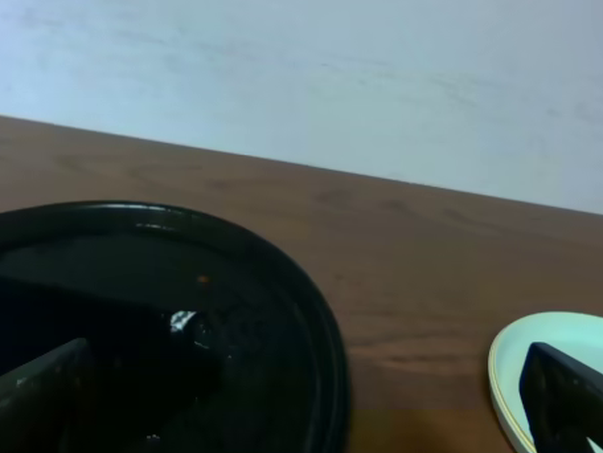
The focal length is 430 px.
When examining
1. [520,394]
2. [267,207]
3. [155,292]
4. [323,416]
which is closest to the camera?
[520,394]

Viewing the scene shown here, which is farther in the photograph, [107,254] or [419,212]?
[419,212]

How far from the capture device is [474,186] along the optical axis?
1.985 ft

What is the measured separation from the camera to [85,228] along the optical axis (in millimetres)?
401

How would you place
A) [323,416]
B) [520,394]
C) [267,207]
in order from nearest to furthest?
1. [520,394]
2. [323,416]
3. [267,207]

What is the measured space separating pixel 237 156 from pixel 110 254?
26.7 centimetres

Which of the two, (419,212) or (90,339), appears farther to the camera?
(419,212)

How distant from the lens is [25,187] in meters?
0.462

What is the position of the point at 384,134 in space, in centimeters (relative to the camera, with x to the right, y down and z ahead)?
(11.2, -12.5, 58.1)

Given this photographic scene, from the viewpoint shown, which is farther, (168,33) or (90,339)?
(168,33)

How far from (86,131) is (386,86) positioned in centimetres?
42.4

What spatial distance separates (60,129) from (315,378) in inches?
20.72

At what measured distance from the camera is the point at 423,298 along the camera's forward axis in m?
0.390

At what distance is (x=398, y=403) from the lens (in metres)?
0.290

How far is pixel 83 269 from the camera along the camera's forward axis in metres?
0.358

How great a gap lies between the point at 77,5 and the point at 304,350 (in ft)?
1.698

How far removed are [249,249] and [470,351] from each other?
0.671ft

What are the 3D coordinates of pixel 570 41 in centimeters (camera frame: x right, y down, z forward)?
(32.2, -22.1, 50.4)

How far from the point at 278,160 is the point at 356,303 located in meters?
0.297

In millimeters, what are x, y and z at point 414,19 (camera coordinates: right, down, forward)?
(136, -248, 508)

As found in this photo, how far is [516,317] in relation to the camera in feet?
1.254

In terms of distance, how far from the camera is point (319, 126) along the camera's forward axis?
583 mm

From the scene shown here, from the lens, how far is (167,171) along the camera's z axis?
21.09 inches
